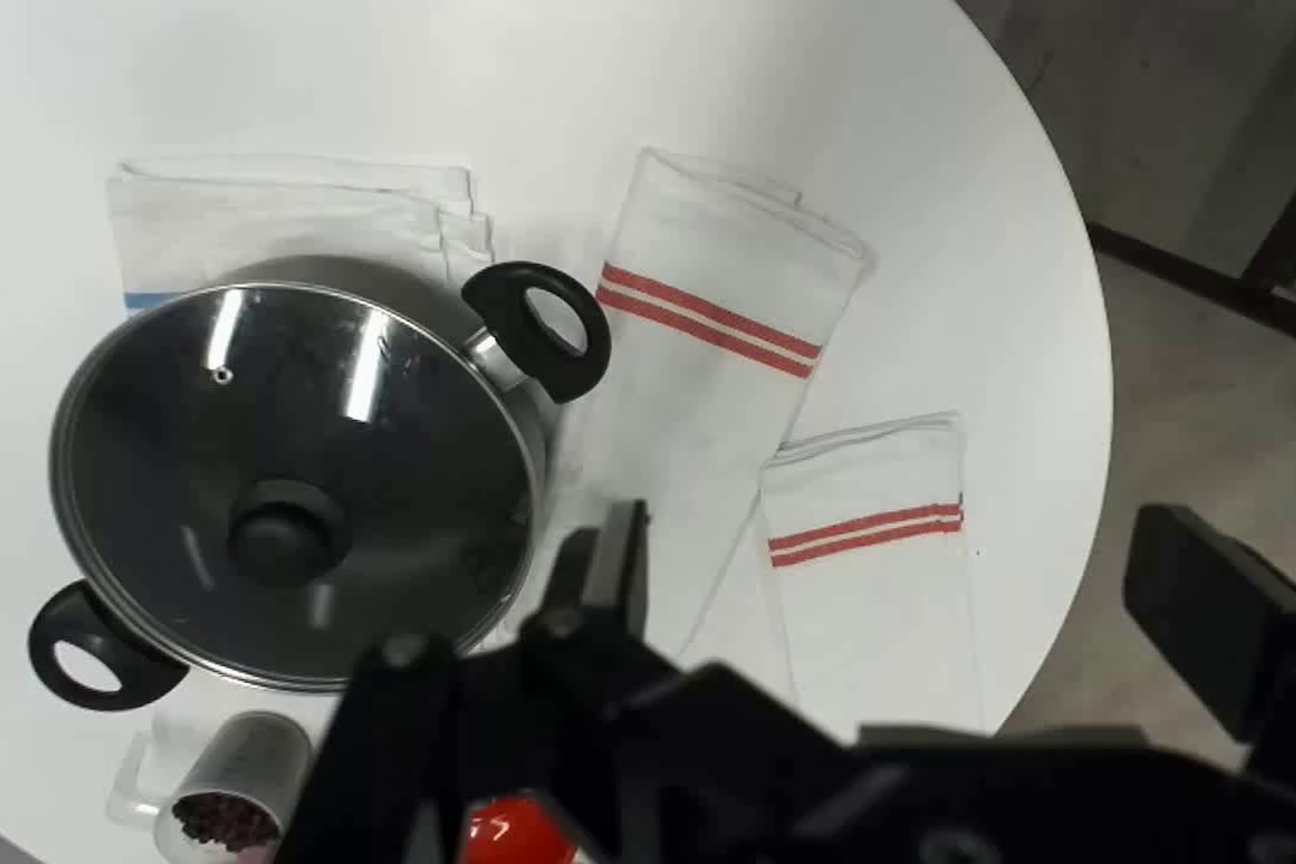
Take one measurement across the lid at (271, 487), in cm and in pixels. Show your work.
Real size ≈ 24.6 cm
Opposite edges: (74, 554), (504, 410)
Size in pixels = sqrt((504 - 74)^2 + (554 - 410)^2) = 453 px
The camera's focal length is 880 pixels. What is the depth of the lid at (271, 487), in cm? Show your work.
Distance = focal length * real size / size in pixels = 880 * 24.6 / 453 = 47.8 cm
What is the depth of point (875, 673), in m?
0.689
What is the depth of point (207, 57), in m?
0.475
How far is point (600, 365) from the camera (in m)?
0.449
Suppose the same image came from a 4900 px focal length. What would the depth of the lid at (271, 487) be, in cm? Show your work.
Distance = focal length * real size / size in pixels = 4900 * 24.6 / 453 = 266.1 cm
